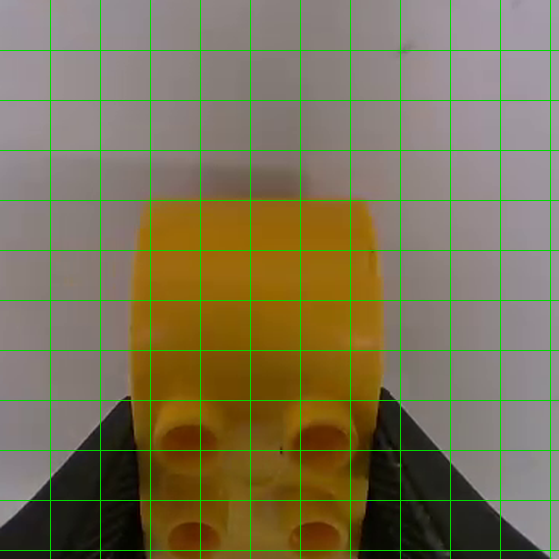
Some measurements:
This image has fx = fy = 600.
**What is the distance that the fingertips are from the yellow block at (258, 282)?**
3.3 cm

